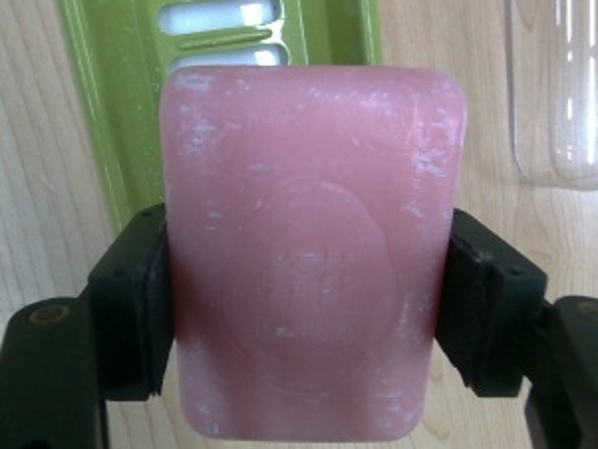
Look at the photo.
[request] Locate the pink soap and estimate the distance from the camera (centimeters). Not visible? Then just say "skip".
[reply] (310, 251), 7.3cm
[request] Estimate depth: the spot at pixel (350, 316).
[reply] 7.7cm
